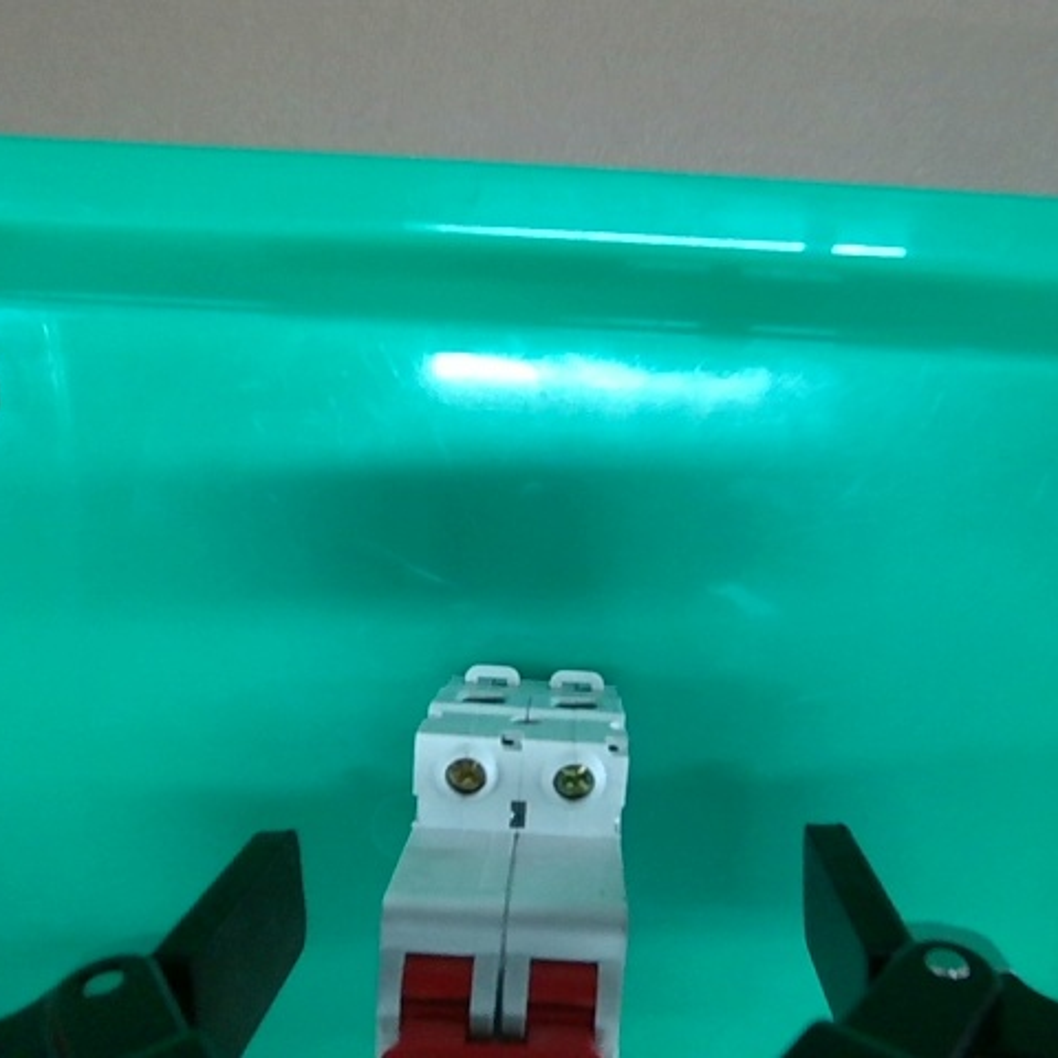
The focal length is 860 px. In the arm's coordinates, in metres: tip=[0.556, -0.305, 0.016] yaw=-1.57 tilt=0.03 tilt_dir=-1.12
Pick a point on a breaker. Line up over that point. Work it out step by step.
Breaker: at (503, 937)
Going straight down, the gripper lands at: (553, 842)
Error right in the image ≈ -0.006 m
Error up in the image ≈ 0.005 m (as if seen from straight overhead; perspective puts the point's pixel below the landing spot)
Image right, in the arm's axes = (cos(yaw), sin(yaw)) = (cos(-1.57), sin(-1.57)) = (0.001, -1.000)
Image up, in the arm's axes = (-sin(yaw), cos(yaw)) = (1.000, 0.001)
Move = error right × image right + error up × image up = -0.006 × (0.001, -1.000) + 0.005 × (1.000, 0.001) = (0.005, 0.006) m
Goal = tip + move = (0.556, -0.305) + (0.005, 0.006) = (0.561, -0.299) m
Distance to move = √(0.005² + 0.006²) = 0.008 m
Lined up to begin with (within 0.02 m)? 0.008 < 0.02, so yes
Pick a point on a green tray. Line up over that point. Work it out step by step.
Green tray: at (909, 490)
Going straight down, the gripper lands at: (553, 842)
Error right in the image ≈ 0.076 m
Error up in the image ≈ 0.065 m
Image right, in the arm's axes = (cos(yaw), sin(yaw)) = (cos(-1.57), sin(-1.57)) = (0.001, -1.000)
Image up, in the arm's axes = (-sin(yaw), cos(yaw)) = (1.000, 0.001)
Move = error right × image right + error up × image up = 0.076 × (0.001, -1.000) + 0.065 × (1.000, 0.001) = (0.065, -0.076) m
Goal = tip + move = (0.556, -0.305) + (0.065, -0.076) = (0.621, -0.381) m
Distance to move = √(0.065² + (-0.076)²) = 0.100 m
Lined up to begin with (within 0.02 m)? 0.100 ≥ 0.02, so no
